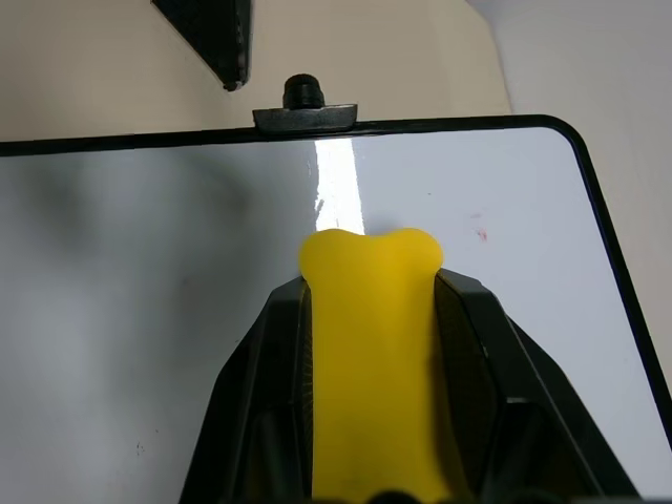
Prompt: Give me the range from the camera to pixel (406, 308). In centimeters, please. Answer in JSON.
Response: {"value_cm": 9.2}

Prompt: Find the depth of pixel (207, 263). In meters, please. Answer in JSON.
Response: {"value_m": 0.108}

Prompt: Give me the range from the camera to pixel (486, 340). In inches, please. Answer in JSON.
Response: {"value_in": 2.8}

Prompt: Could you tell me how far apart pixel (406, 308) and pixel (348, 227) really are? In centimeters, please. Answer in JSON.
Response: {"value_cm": 3.3}

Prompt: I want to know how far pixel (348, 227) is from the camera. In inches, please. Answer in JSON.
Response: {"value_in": 4.6}

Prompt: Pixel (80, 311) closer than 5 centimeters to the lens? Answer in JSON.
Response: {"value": false}

